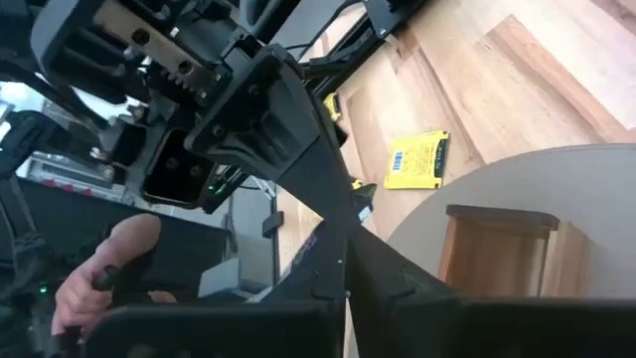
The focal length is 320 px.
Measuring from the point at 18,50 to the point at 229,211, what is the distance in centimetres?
270.0

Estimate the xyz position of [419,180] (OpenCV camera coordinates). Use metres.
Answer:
(0.114, -0.001, 0.350)

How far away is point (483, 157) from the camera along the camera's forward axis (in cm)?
30.7

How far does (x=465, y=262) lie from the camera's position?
25.7 cm

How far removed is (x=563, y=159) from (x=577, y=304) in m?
0.277

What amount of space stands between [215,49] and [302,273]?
0.430ft

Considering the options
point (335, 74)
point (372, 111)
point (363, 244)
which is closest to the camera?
point (363, 244)

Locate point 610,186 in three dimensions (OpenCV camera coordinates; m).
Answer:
(0.209, 0.004, 0.226)

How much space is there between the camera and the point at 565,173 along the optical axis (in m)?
0.249

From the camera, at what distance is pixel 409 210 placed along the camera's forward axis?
35.3 centimetres

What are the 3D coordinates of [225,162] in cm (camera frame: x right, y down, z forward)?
(-4.4, -0.9, 16.0)

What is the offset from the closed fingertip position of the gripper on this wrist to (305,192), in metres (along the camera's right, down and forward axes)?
(-0.015, -0.014, 0.033)

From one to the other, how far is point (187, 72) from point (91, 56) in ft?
0.109

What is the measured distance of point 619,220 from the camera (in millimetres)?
216

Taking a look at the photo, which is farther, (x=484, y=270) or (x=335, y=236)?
(x=484, y=270)

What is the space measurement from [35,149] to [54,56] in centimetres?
61.8

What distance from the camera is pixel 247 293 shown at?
35.66 inches

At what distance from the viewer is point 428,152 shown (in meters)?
0.350

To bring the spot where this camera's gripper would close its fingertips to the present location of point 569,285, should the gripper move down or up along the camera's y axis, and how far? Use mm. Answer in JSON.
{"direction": "down", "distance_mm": 48}

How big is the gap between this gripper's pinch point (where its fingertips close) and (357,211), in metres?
0.029

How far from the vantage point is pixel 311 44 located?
2.241ft

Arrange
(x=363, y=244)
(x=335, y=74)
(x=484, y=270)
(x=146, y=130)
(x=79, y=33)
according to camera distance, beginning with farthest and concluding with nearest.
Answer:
(x=335, y=74) > (x=484, y=270) > (x=146, y=130) > (x=79, y=33) > (x=363, y=244)

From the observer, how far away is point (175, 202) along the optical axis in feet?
0.612

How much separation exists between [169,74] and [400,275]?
124mm

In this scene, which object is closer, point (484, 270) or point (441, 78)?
point (484, 270)

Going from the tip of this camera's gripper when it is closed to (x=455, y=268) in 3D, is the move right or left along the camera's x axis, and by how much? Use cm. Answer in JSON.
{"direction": "right", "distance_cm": 10.0}

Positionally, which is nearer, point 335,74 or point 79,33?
point 79,33
